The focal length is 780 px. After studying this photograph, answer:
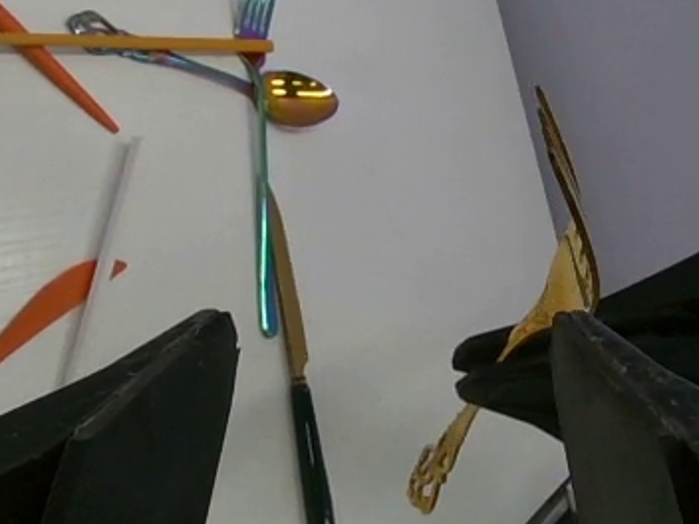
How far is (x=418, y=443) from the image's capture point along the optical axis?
1.634 ft

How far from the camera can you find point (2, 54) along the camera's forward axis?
320 mm

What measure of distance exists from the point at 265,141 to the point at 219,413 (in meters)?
0.302

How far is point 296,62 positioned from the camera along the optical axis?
47.8 cm

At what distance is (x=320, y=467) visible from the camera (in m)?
0.410

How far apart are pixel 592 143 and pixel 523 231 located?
16.6 centimetres

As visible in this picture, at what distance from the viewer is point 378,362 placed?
481 millimetres

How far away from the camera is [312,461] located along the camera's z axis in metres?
0.407

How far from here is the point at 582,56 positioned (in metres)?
0.794

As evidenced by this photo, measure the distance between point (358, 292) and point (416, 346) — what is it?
0.068 metres

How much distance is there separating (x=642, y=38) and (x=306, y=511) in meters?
0.593

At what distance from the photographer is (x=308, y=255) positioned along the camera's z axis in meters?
0.449

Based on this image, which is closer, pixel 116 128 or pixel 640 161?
pixel 116 128

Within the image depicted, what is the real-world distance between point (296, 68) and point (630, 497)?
414 millimetres

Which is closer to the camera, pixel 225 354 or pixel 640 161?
pixel 225 354

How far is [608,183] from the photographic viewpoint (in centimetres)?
79.5

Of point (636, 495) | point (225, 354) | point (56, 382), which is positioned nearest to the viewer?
point (636, 495)

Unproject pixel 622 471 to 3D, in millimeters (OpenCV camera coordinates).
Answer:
(36, 28, 100)

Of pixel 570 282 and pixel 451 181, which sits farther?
pixel 451 181

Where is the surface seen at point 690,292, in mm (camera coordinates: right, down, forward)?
(97, 9, 213)

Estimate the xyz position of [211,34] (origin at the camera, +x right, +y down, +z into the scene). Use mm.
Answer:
(-73, -122, 422)

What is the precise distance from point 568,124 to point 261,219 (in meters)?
0.499

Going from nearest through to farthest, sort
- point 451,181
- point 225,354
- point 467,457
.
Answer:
point 225,354, point 467,457, point 451,181
